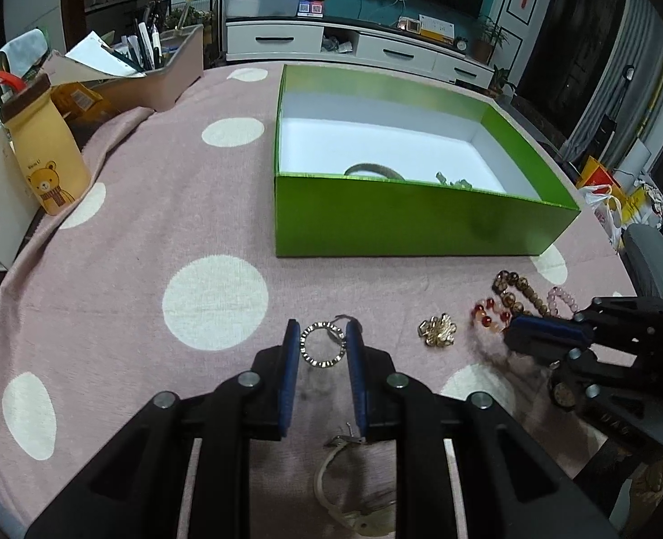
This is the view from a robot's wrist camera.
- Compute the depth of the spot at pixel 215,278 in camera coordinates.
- 17.5 cm
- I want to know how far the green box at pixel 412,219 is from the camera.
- 17.0 cm
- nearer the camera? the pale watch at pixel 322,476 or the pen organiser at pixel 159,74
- the pale watch
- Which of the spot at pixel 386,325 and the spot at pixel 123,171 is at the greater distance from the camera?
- the spot at pixel 123,171
